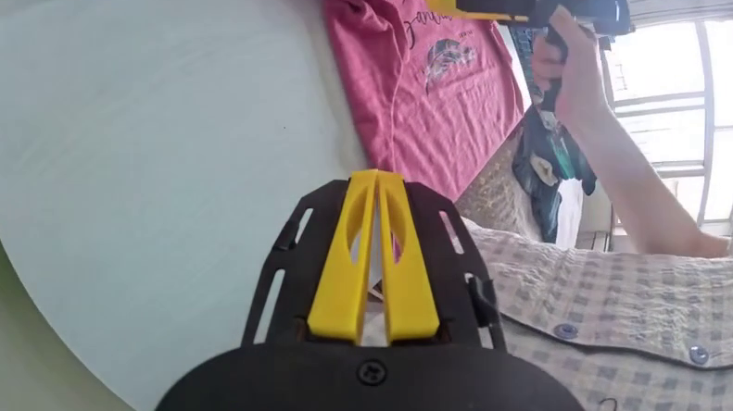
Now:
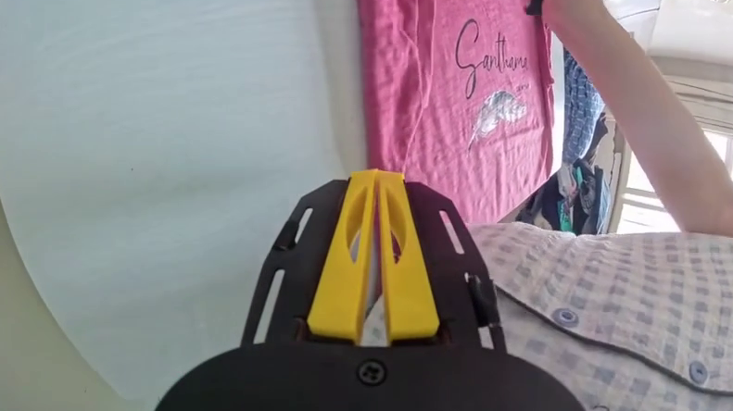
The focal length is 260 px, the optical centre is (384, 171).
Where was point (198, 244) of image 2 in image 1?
[210, 207]
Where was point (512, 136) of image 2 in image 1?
[469, 76]
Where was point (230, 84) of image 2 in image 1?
[212, 75]
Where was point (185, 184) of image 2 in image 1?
[192, 157]
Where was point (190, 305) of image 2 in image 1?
[212, 267]
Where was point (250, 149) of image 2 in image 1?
[237, 120]
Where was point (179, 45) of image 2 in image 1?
[168, 57]
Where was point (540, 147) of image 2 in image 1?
[503, 84]
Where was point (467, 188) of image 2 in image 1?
[436, 126]
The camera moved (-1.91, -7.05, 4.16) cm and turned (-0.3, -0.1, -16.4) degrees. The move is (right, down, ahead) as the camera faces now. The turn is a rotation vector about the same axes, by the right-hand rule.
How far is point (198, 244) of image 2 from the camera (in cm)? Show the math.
Same point in image 1: (210, 207)
Lens distortion: too large to triangulate
Depth by eye ≈ 16.5 cm
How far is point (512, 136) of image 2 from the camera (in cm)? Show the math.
Same point in image 1: (469, 76)
Lens distortion: too large to triangulate
Depth by eye ≈ 43.2 cm
